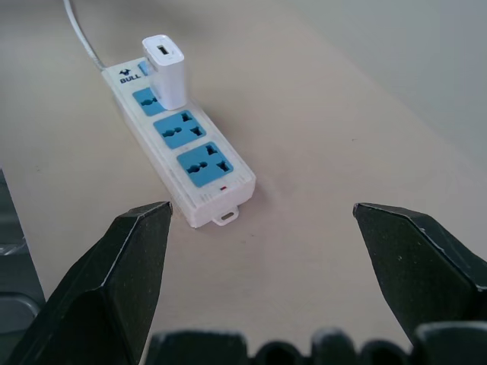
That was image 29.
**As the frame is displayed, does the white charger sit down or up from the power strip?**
up

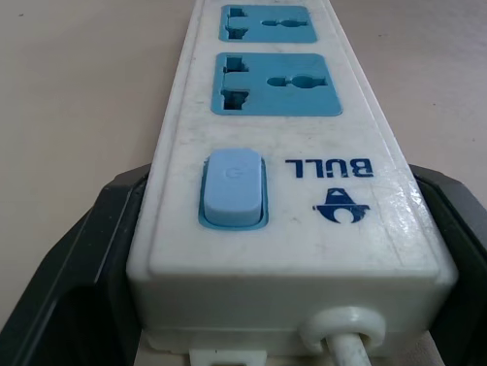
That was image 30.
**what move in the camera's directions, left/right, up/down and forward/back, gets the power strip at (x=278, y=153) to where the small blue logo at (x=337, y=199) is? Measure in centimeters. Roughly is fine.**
right: 1 cm, then down: 1 cm, then back: 1 cm

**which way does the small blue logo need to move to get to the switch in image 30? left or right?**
left

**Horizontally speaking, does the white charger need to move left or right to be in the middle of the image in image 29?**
right

